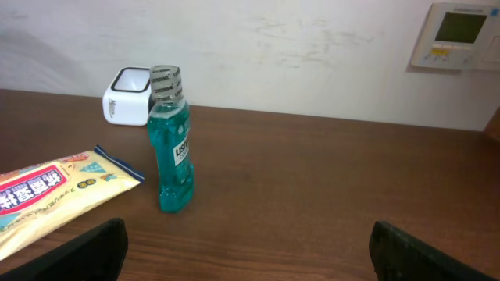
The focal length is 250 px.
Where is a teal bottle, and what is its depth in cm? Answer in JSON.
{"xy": [173, 140], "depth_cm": 27.7}
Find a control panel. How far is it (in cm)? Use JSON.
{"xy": [461, 35], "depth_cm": 53.4}
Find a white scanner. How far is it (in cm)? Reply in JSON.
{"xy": [128, 95], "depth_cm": 49.6}
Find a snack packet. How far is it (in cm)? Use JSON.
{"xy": [54, 198], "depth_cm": 28.4}
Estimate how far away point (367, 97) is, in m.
0.613
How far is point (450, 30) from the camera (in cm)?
53.0
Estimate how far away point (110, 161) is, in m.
0.359
